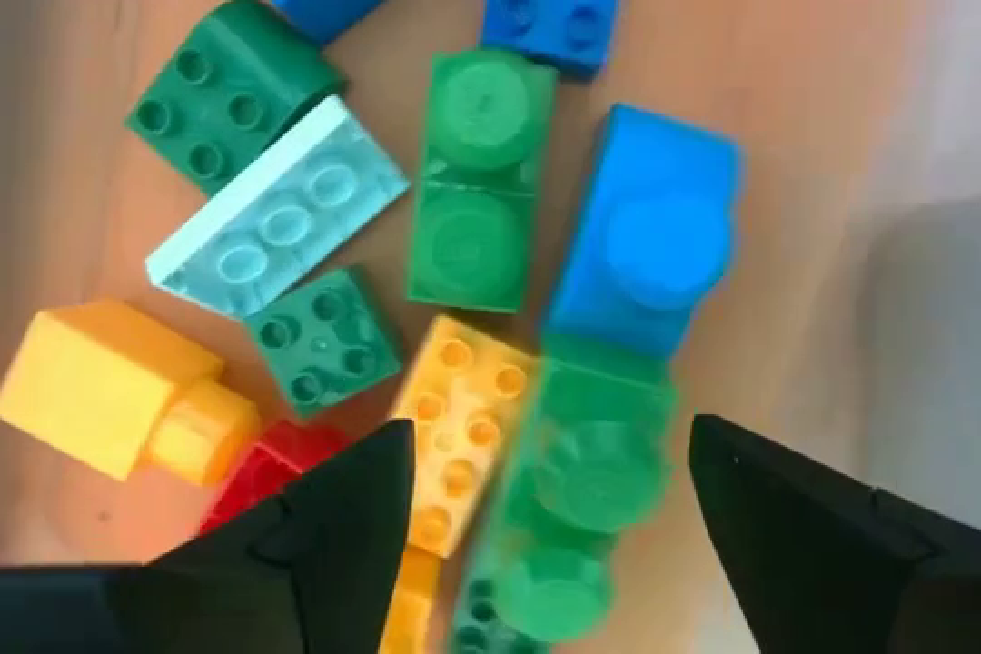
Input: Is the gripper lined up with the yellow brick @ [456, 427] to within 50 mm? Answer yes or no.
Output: Yes
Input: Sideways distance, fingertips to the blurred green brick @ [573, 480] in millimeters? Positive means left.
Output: -6
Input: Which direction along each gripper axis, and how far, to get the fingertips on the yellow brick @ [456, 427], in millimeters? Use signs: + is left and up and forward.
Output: 21, -22, 43
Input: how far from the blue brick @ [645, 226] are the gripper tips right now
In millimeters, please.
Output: 45
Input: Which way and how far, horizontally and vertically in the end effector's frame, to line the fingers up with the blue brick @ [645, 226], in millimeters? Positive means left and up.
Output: -19, 36
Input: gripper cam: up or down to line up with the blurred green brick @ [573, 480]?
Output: down
